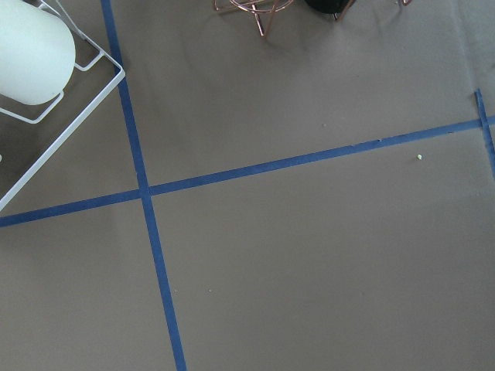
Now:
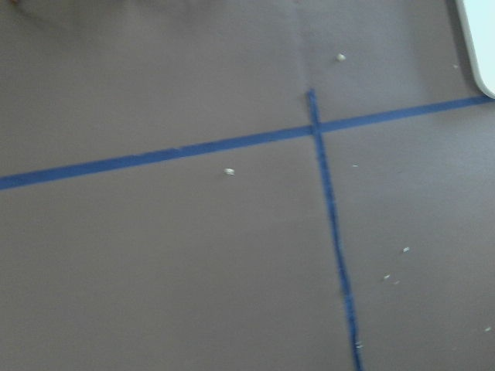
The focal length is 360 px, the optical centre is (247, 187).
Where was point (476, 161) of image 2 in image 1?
out of view
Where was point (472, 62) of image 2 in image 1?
out of view
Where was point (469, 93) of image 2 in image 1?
out of view
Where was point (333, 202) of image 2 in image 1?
out of view
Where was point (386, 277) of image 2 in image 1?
out of view
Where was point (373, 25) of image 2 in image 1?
out of view
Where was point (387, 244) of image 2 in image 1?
out of view
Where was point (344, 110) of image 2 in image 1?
out of view
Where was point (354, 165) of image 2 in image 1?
out of view
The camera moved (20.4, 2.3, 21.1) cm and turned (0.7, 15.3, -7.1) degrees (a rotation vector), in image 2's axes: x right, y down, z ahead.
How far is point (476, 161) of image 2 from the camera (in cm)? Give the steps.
In image 1: out of view, so can't triangulate
Estimated depth ~ 42.0 cm
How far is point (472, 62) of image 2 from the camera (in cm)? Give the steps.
In image 1: out of view, so can't triangulate
Estimated depth ~ 42.5 cm
